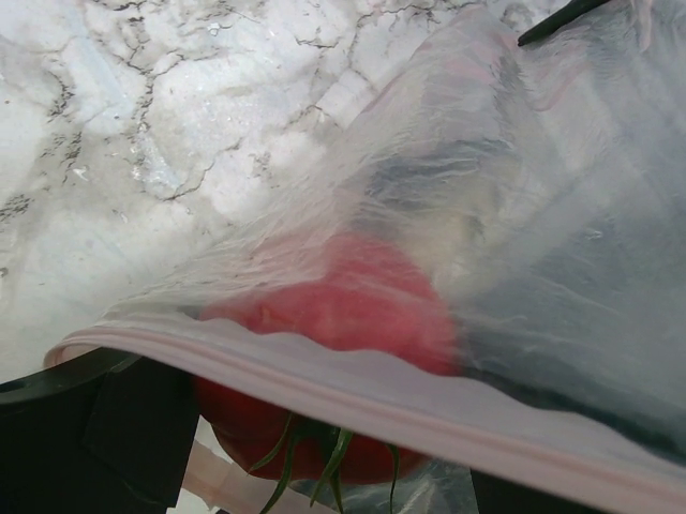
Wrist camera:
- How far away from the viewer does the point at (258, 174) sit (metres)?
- About 0.230 metres from the camera.
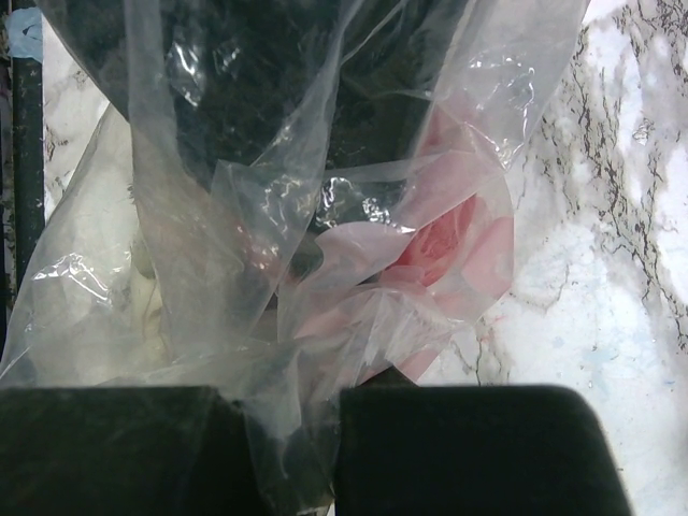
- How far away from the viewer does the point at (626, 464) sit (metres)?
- About 0.179 metres from the camera.
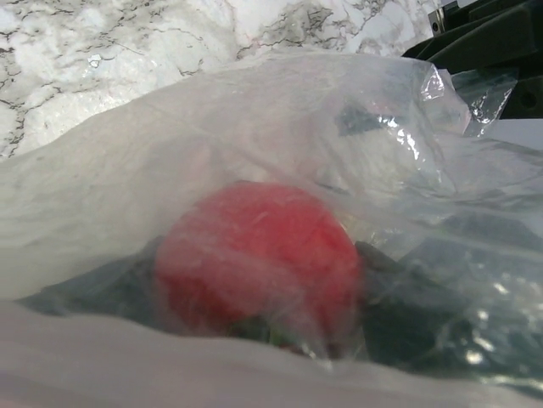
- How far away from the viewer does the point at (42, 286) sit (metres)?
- About 0.118 metres from the camera.
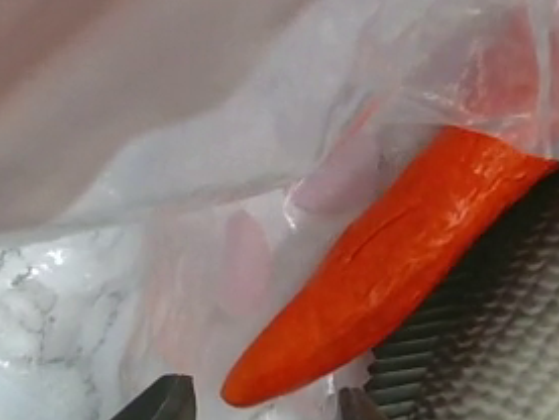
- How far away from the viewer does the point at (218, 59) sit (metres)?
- About 0.210 metres from the camera.
